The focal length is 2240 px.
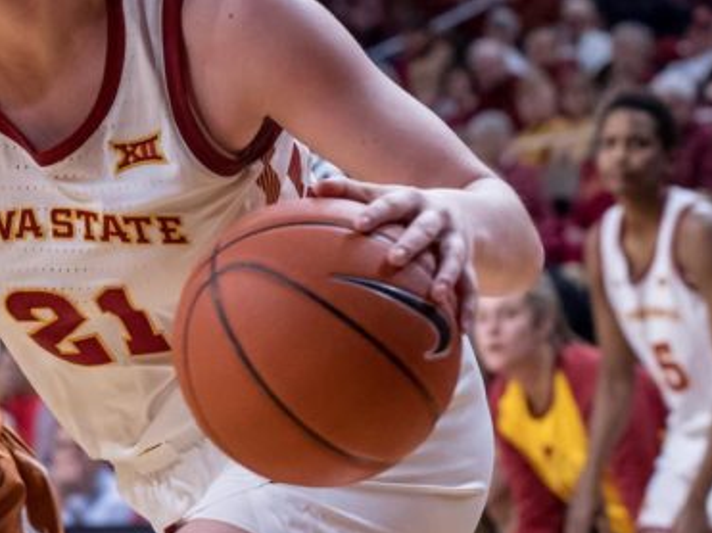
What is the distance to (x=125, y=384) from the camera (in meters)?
2.67

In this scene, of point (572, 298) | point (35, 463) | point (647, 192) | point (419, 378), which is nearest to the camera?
point (419, 378)

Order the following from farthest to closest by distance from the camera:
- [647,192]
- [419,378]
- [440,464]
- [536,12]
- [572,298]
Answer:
[536,12] > [572,298] > [647,192] > [440,464] > [419,378]

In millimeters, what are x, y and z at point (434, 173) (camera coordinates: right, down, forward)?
(83, -99, 2401)

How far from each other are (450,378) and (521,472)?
13.5ft

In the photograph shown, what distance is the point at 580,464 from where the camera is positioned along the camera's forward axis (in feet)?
20.5

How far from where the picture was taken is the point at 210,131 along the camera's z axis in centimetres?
255

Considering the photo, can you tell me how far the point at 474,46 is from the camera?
11651mm

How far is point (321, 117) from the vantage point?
2451mm

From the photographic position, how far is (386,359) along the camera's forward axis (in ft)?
7.19

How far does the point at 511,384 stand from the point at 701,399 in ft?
2.52

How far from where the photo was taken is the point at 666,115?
5.90 m

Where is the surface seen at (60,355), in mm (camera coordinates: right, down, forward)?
(-354, 107, 2672)

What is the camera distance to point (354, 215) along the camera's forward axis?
218cm

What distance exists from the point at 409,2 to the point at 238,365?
40.6 ft

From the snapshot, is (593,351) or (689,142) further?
(689,142)

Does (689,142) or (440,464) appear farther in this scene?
(689,142)

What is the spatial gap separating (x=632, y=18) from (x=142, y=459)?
9.27 metres

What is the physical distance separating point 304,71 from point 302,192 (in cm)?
30

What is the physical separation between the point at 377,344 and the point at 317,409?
0.32ft

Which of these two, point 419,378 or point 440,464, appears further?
point 440,464

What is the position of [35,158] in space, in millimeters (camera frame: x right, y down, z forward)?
(-370, -125, 2572)

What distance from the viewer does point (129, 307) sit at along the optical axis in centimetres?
261
